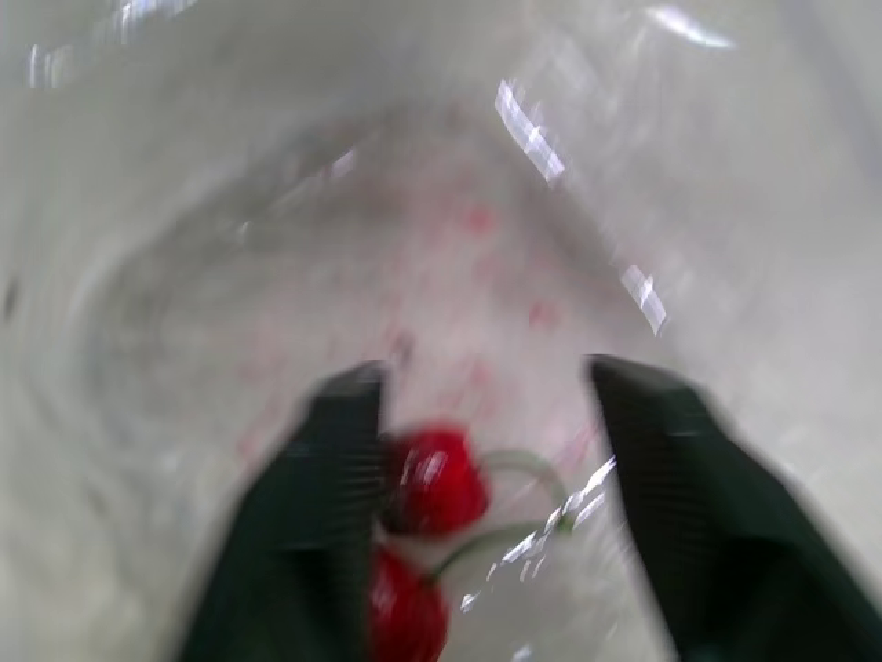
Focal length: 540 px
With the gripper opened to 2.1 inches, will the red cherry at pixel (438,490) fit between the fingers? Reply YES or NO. YES
